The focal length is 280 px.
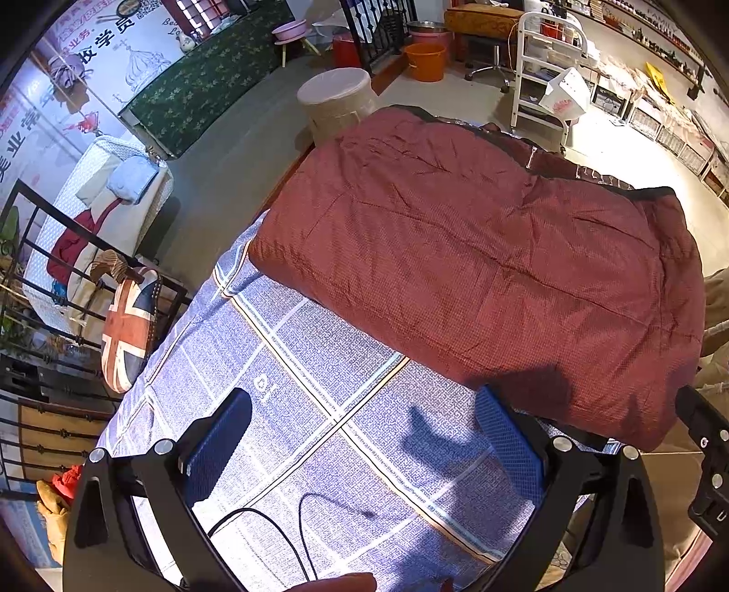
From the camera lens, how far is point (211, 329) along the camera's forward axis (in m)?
0.42

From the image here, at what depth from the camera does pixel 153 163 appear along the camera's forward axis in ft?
3.41

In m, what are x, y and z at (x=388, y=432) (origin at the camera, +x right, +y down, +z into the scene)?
(0.030, 0.152, 0.315)

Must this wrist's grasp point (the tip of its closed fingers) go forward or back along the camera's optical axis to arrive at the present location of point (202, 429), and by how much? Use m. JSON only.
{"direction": "back", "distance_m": 0.057}

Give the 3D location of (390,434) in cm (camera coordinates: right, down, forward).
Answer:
(3.2, 15.4, 31.4)

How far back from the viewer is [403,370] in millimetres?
333

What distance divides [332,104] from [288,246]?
0.98 meters

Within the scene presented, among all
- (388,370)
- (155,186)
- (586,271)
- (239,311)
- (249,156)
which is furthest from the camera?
(249,156)

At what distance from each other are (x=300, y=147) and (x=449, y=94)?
108.7cm

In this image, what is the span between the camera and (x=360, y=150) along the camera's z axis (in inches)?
10.41

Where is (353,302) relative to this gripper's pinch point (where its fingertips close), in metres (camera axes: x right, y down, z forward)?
(-0.008, -0.038, 0.089)

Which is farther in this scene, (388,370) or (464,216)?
(388,370)

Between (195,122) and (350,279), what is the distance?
2.58m

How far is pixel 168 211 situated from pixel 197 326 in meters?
1.66

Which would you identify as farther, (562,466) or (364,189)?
(364,189)

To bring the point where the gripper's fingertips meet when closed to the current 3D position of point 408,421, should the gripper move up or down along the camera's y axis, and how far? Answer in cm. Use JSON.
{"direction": "down", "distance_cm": 10.2}

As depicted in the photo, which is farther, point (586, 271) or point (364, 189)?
point (364, 189)

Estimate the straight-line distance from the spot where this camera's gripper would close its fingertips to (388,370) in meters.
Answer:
0.21

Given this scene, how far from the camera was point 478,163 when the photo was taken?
23.3 cm

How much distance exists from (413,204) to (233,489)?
464mm

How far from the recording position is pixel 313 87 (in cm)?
92.0

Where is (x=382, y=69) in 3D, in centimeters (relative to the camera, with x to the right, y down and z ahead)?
(13.2, -168.0, 144.8)

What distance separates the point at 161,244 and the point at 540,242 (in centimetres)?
189.7

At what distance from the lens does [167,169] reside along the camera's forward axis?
1.10 meters

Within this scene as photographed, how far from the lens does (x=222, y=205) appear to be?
133.6 centimetres

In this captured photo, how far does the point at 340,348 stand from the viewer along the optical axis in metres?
0.36

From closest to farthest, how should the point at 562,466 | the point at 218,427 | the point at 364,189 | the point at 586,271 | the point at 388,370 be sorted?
1. the point at 562,466
2. the point at 218,427
3. the point at 586,271
4. the point at 364,189
5. the point at 388,370
